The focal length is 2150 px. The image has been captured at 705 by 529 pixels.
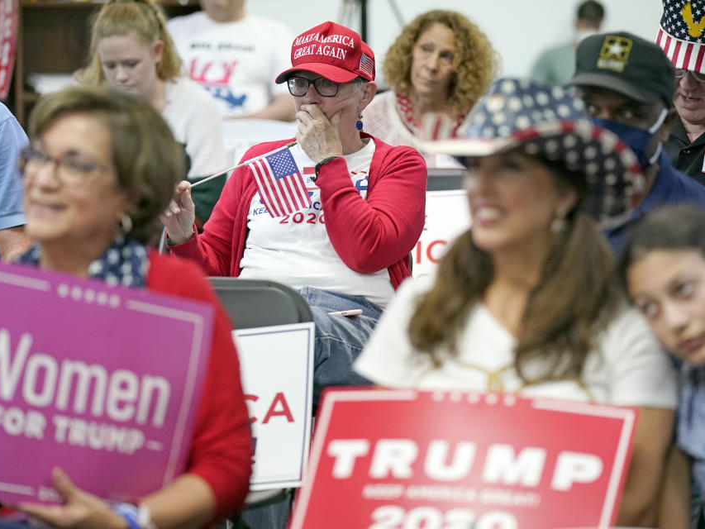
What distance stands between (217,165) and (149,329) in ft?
21.2

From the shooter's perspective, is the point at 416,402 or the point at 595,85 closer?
the point at 416,402

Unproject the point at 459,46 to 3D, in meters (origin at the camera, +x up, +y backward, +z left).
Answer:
(0.96, -9.46, -0.47)

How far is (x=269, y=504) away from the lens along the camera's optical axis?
5.32m

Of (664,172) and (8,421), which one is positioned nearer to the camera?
(8,421)

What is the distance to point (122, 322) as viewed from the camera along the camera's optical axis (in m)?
3.47

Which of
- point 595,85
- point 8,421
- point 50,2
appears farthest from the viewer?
point 50,2

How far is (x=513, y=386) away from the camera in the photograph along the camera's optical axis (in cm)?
369

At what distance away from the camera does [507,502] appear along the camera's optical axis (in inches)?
137

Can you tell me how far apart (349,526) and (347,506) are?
1.3 inches

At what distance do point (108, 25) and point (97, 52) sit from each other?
141 mm

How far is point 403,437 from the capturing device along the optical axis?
357cm

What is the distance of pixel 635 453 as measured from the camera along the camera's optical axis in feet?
12.0

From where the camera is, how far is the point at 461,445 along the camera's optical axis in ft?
11.6

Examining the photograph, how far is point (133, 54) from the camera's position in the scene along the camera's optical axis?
31.2 feet

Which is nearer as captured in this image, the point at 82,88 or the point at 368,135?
the point at 82,88

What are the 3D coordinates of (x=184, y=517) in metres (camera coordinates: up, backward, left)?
(-0.42, -3.57, 0.28)

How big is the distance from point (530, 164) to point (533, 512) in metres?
0.62

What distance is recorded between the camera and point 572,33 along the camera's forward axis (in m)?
15.9

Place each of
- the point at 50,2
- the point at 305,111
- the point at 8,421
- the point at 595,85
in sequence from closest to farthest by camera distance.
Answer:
the point at 8,421, the point at 595,85, the point at 305,111, the point at 50,2

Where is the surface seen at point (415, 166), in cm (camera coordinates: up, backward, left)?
(30, -670, -20)

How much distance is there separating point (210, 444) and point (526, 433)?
587mm

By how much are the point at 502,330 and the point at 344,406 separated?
0.35m
